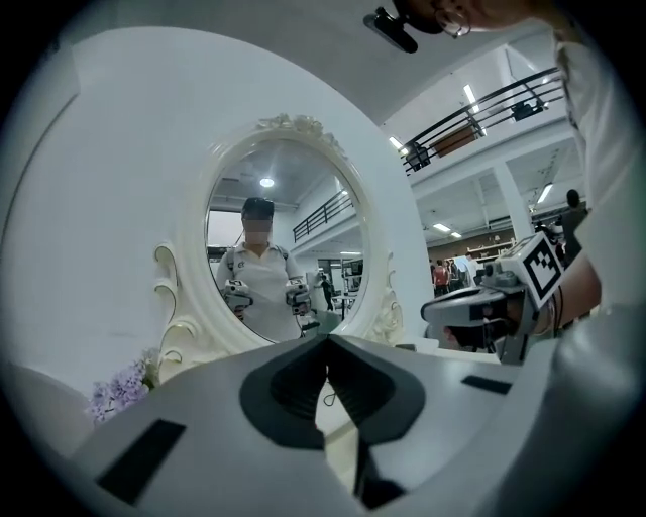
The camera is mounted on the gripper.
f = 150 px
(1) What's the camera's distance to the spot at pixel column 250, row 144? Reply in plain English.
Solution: Measured from the camera, the spot at pixel column 250, row 144 is 29.8 centimeters away.
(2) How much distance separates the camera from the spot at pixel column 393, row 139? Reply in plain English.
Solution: The range from the camera to the spot at pixel column 393, row 139 is 332.8 centimeters.
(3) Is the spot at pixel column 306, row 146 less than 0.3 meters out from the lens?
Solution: No
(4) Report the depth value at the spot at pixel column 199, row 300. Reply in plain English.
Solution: The range from the camera to the spot at pixel column 199, row 300 is 19.7 centimeters.
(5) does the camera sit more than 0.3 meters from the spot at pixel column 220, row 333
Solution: No
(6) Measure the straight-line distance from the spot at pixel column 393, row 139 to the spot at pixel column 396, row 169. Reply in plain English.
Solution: The 3D distance between the spot at pixel column 393, row 139 and the spot at pixel column 396, row 169 comes to 402.3 centimeters.
